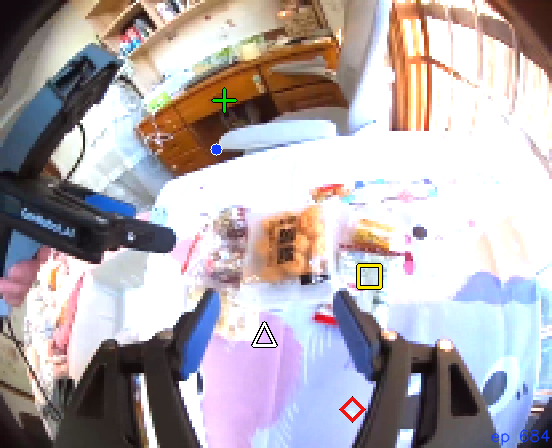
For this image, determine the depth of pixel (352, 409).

5.3 inches

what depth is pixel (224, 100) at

32.7 inches

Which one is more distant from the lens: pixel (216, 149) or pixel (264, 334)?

Pixel (216, 149)

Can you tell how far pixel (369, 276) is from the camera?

7.0 inches

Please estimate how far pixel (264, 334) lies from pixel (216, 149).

50.1 inches

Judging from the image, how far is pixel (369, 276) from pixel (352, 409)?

5.1 inches

